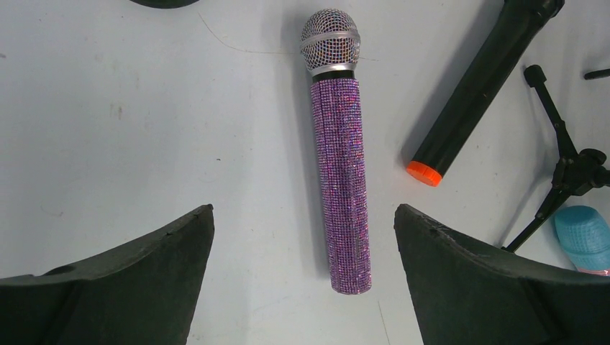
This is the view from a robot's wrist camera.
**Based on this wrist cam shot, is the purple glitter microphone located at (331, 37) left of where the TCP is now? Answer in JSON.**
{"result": false}

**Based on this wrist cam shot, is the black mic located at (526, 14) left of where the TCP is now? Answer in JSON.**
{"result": false}

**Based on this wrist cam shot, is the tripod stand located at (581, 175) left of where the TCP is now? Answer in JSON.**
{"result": false}

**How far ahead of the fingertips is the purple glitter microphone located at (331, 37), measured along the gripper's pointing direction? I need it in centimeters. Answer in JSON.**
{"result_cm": 15.2}

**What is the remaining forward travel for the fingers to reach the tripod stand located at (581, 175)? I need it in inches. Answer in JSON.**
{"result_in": 4.5}

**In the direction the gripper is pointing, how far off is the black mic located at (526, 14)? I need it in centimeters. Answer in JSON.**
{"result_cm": 21.5}

